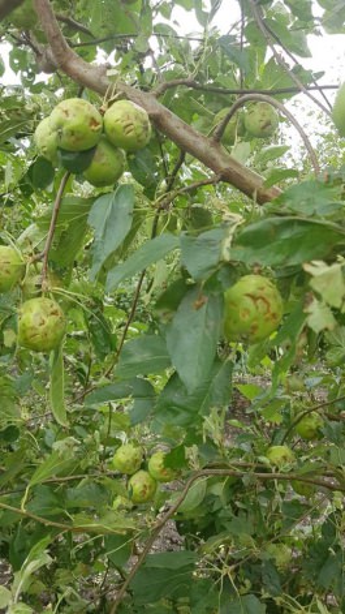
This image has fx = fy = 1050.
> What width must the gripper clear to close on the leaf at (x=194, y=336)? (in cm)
4.1 cm
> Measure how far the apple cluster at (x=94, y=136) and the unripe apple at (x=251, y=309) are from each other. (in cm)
26.3 cm
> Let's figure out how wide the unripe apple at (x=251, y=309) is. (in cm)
4.9 cm
